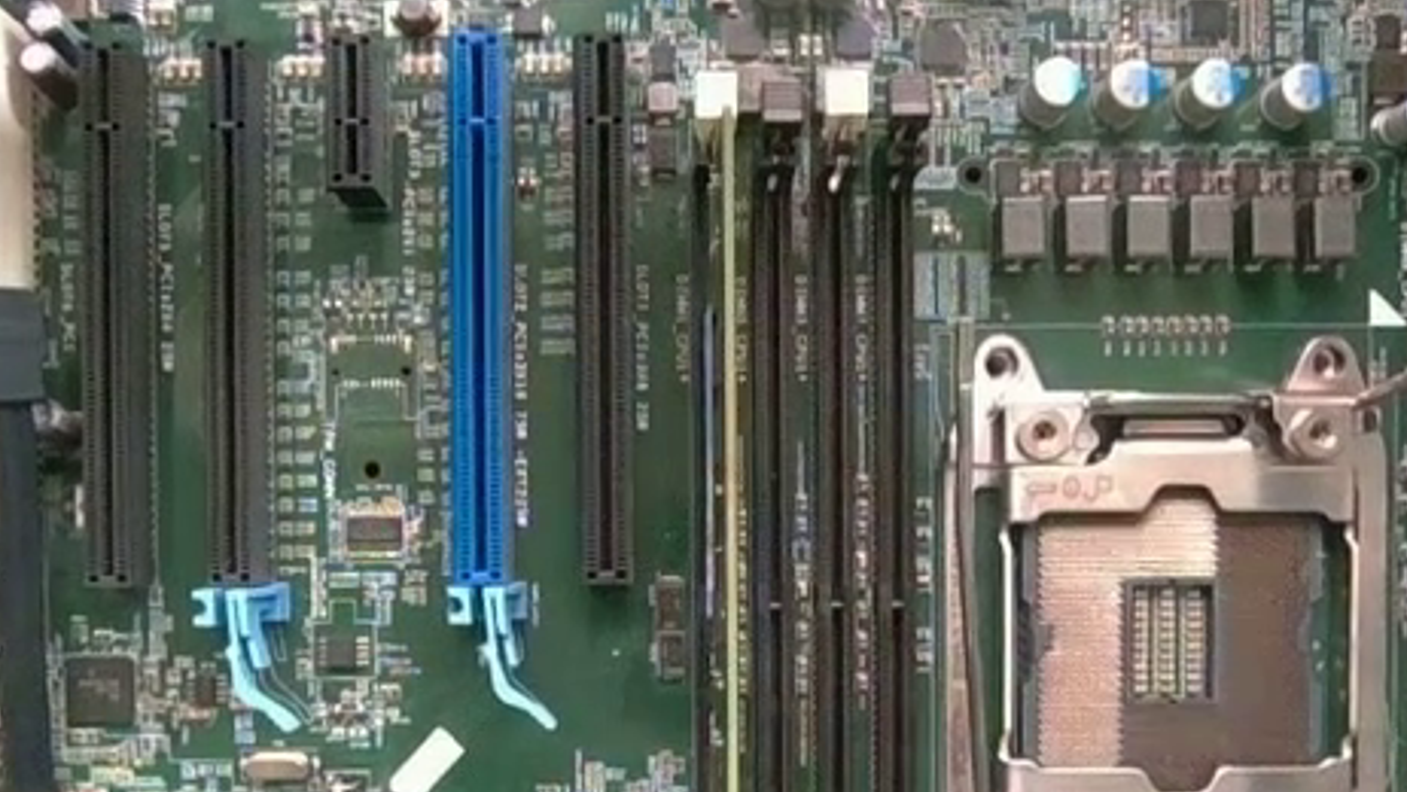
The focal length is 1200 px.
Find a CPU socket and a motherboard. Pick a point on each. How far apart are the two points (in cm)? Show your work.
CPU socket: pixel (1167, 635), depth ≈ 20.3 cm
Motherboard: pixel (692, 510), depth ≈ 20.3 cm
Offset in the image plane ≈ 8.3 cm
Depth offset = 20.3 - 20.3 = 0.0 cm
Distance = √(offset in the image plane² + depth offset²) = √(8.3² + 0.0²) = 8.3 cm
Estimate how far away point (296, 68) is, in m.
0.20
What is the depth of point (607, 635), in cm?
20.4
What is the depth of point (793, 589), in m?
0.20
